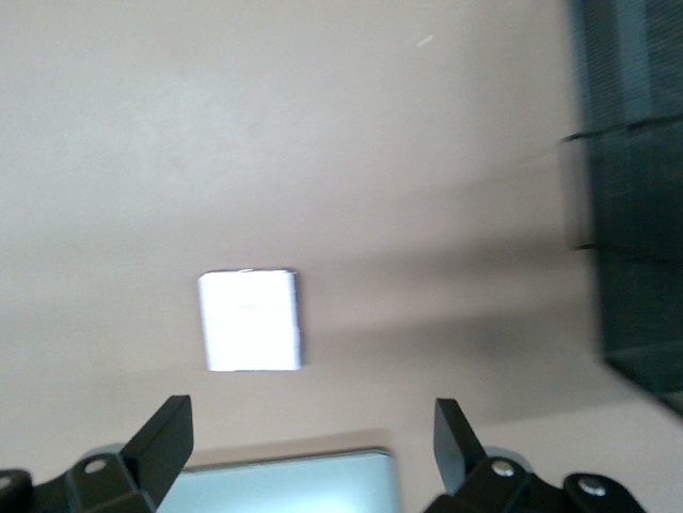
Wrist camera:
Determine whether the spot at [248, 416] or the spot at [466, 424] is closer to the camera.
Options: the spot at [466, 424] | the spot at [248, 416]

the spot at [466, 424]

Which one is more in the foreground, the spot at [449, 415] or the spot at [614, 115]?
Options: the spot at [614, 115] | the spot at [449, 415]

the spot at [449, 415]

How far apart are the spot at [466, 424] and the spot at [449, 415] in real space, point to point?

6 mm.

What is the distance between the camera and the spot at [365, 285]?
Options: 348 mm | 225 mm

348 mm

Camera-to-spot at [263, 344] range?
Options: 582 mm | 357 mm

357 mm

Depth of the spot at [416, 230] from the viewer?
Options: 704 mm | 340 mm | 165 mm

340 mm

